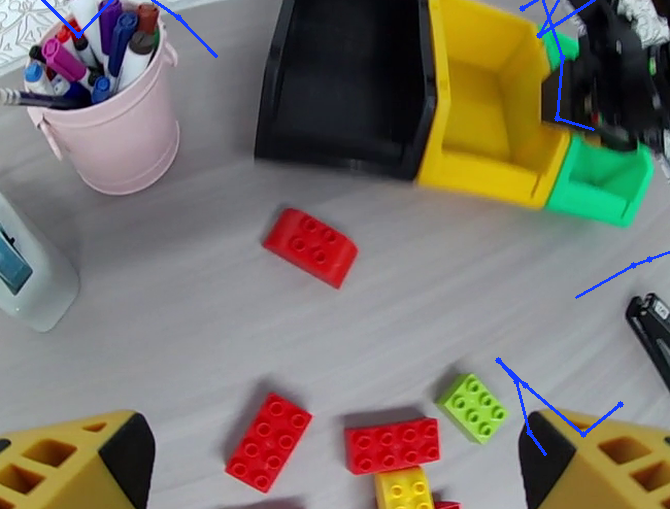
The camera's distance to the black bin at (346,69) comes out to 37 centimeters.
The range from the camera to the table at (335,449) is 28 centimeters.
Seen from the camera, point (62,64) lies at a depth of 19 centimeters.
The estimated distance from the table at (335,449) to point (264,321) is 10 centimeters.
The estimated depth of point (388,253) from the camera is 33 centimeters.
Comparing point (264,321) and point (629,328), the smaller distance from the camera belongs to point (264,321).
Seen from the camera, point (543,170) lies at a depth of 33 centimeters.
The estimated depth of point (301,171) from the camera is 34 centimeters.
